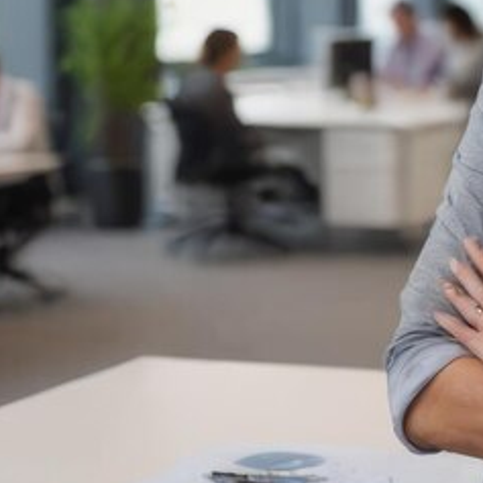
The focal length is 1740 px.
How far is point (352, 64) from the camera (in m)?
11.930
